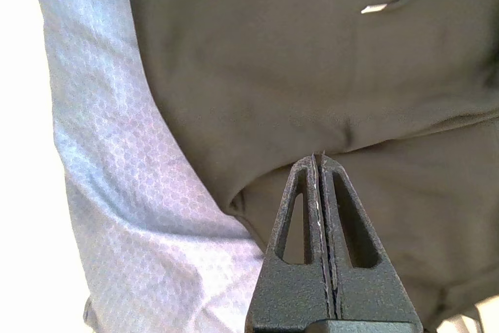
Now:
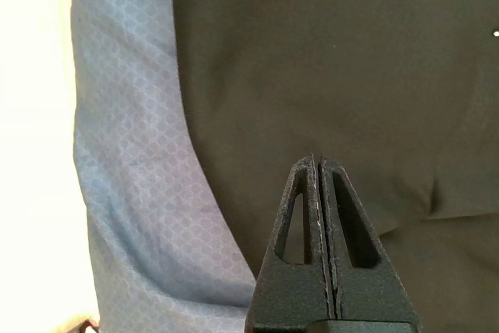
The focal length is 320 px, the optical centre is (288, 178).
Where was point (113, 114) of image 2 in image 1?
[88, 98]
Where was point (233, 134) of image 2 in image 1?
[186, 96]
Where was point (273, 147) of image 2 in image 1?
[218, 104]
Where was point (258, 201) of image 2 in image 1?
[210, 143]
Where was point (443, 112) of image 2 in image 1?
[341, 69]
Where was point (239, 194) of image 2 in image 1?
[195, 139]
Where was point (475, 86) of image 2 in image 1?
[361, 49]
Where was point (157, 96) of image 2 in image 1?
[124, 78]
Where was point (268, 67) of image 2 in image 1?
[207, 45]
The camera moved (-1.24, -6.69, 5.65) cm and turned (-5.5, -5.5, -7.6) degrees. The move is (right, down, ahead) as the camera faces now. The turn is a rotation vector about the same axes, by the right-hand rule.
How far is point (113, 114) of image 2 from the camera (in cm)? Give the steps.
Match in image 1: (88, 98)
Lens distortion: small
With the camera's turn undone = (88, 98) rotated by (5.5, 5.5, 7.6) degrees = (137, 46)
Disparity in y = 46 - 114 = -68 px
Pixels from centre = 46 - 178 = -132 px
Depth = (focal length * move down - pixels from centre * move ahead) / disparity = (320 * (-6.69) - (-132) * 5.65) / (-68) = (-2140.8 - (-745.8)) / (-68) = -1395 / (-68) = 20.5 cm
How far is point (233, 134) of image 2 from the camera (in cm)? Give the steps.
Match in image 1: (186, 96)
Lens distortion: small
With the camera's turn undone = (186, 96) rotated by (5.5, 5.5, 7.6) degrees = (230, 54)
Disparity in y = 54 - 134 = -80 px
Pixels from centre = 54 - 178 = -124 px
Depth = (focal length * move down - pixels from centre * move ahead) / disparity = (320 * (-6.69) - (-124) * 5.65) / (-80) = (-2140.8 - (-700.6)) / (-80) = -1440.2 / (-80) = 18.0 cm
